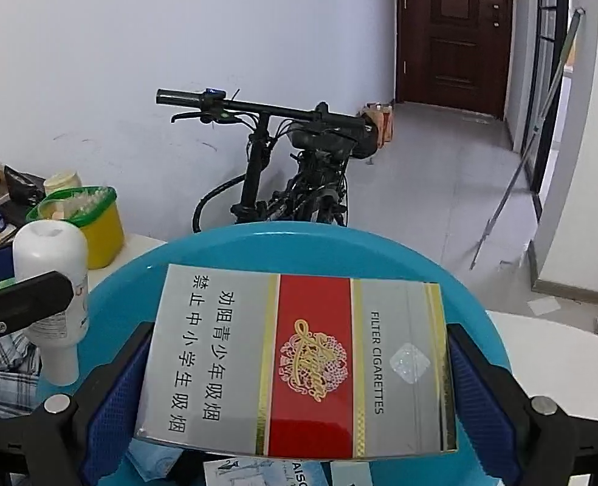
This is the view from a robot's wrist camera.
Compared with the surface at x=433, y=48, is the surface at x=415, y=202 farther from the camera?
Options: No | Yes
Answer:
No
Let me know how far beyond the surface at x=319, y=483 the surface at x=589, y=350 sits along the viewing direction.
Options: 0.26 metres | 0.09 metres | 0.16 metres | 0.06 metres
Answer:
0.09 metres
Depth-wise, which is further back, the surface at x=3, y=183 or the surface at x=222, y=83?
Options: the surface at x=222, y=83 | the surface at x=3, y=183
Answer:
the surface at x=222, y=83
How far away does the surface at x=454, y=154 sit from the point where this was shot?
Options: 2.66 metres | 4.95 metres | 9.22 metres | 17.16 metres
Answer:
2.66 metres
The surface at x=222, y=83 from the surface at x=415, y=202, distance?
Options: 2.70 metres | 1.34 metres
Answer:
1.34 metres
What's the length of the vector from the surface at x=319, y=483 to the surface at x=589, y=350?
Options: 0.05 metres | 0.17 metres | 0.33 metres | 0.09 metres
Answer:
0.33 metres
